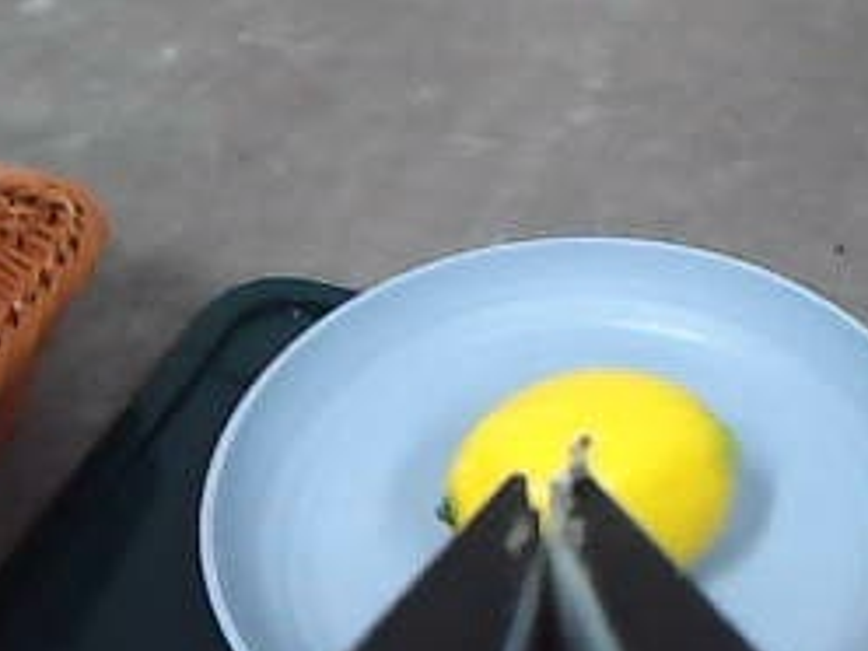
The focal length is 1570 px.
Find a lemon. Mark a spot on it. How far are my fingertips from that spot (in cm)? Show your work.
Where the fingertips would meet: pixel (558, 590), depth ≈ 12.3 cm
Lemon: pixel (663, 453), depth ≈ 38.8 cm
Forward = object depth − fingertip depth = 38.8 − 12.3 = 26.5 cm
Right of the fingertips ≈ 2.8 cm
Down from the fingertips ≈ 3.0 cm
Straight-line distance = √(forward² + right² + down²) = √(26.5² + 2.8² + 3.0²) = 26.8 cm
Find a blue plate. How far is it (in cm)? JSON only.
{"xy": [834, 568], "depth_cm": 41.5}
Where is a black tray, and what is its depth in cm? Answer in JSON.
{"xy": [92, 617], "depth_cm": 41.8}
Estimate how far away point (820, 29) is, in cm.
65.9
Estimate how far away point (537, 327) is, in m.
0.484
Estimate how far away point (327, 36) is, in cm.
67.1
